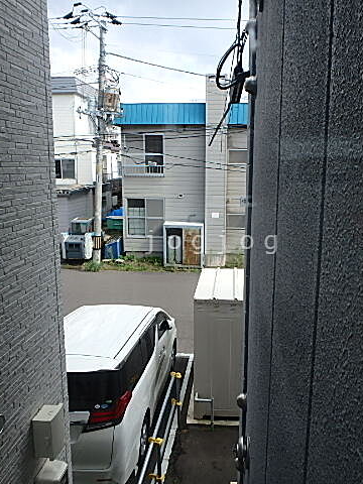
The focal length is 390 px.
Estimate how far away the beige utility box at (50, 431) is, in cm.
273.3
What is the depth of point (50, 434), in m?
2.667
